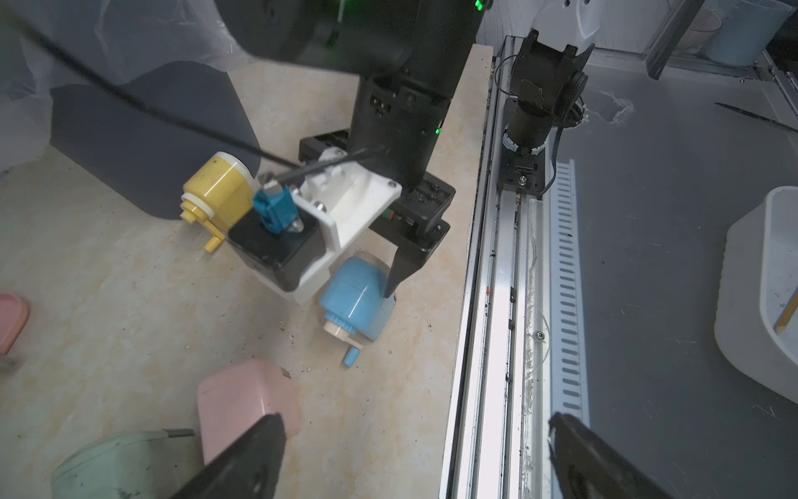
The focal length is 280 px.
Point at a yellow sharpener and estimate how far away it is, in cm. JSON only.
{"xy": [220, 189], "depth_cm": 31.4}
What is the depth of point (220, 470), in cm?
6.5
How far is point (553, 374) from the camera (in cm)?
30.8
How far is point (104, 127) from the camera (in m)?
0.26
